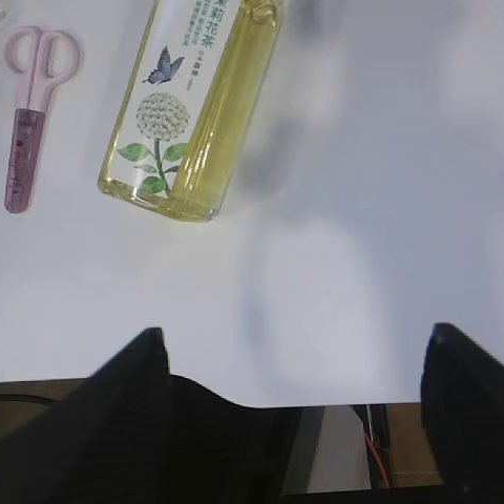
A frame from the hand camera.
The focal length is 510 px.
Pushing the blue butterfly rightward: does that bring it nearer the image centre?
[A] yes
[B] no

[A] yes

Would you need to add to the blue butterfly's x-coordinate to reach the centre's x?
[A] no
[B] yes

[B] yes

